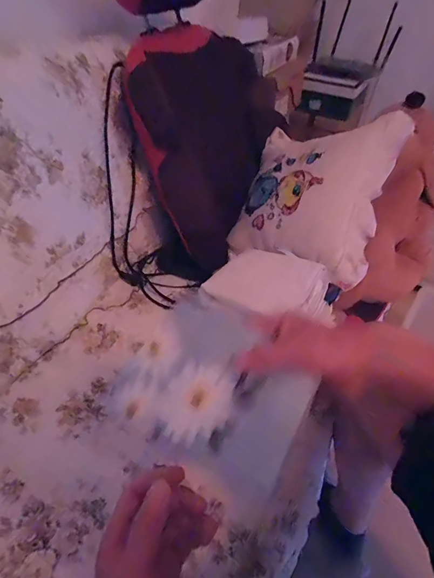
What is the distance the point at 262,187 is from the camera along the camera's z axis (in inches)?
31.68

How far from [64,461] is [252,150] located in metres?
0.779

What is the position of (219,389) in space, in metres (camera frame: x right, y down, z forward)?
(0.003, 0.094, 0.325)

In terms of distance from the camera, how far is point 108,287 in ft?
2.540

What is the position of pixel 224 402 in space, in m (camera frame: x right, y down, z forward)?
(0.007, 0.104, 0.318)

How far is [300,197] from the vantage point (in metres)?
0.710

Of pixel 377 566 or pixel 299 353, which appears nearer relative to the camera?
pixel 299 353

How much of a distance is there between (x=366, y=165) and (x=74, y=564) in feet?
2.669

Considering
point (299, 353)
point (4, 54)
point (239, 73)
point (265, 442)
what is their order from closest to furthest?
point (265, 442) → point (299, 353) → point (4, 54) → point (239, 73)

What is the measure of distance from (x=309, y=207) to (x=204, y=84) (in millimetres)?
368

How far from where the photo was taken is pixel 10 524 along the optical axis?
0.458m

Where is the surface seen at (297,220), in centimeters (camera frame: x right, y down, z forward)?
(16.1, -13.7, 69.9)

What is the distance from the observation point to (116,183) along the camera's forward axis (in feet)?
2.328

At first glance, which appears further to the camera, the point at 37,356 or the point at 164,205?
the point at 164,205

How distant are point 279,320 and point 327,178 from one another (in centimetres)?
44.6

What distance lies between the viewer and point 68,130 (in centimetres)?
59.8

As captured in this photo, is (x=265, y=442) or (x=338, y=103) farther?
(x=338, y=103)

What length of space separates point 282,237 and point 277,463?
487 mm

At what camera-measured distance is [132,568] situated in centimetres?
27.7

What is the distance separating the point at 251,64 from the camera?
2.867 feet

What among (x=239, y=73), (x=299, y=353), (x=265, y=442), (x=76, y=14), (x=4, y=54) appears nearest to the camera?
(x=265, y=442)

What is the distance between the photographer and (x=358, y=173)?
0.700 m

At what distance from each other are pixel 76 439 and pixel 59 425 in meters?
0.038
